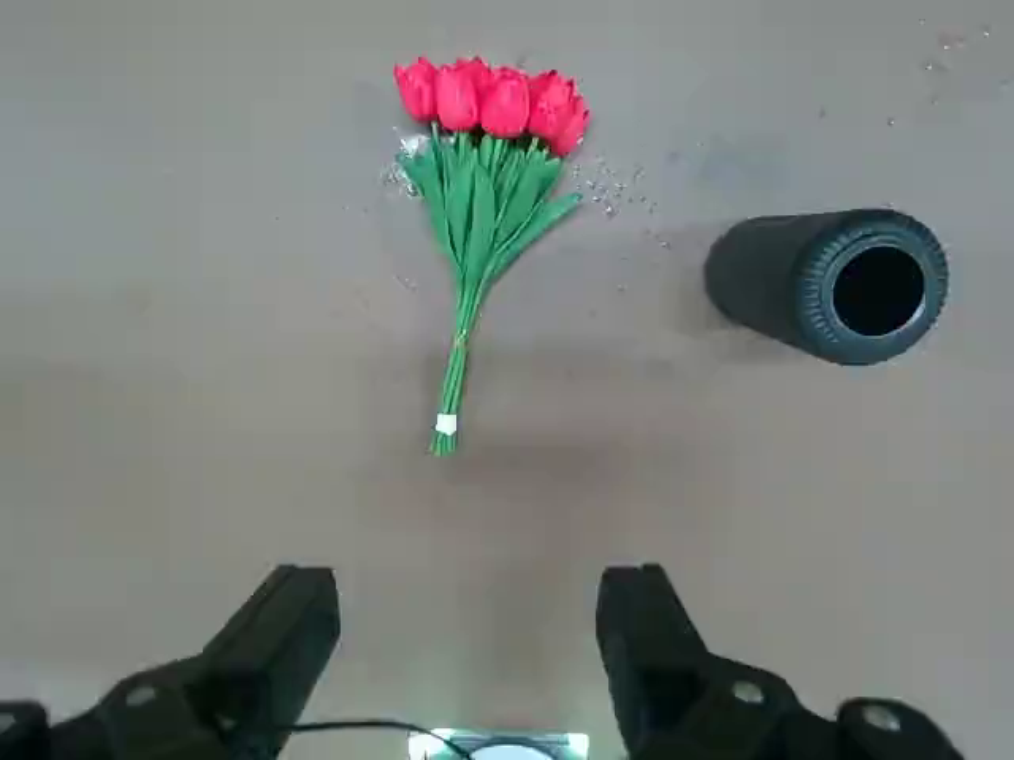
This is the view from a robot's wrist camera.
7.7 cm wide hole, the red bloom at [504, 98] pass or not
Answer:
yes
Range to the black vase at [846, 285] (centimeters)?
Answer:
Close to 37.6 cm.
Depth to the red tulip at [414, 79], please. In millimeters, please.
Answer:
About 487 mm from the camera.
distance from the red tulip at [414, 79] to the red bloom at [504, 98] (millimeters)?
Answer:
Looks like 76 mm.
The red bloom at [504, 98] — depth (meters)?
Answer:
The depth is 0.476 m.
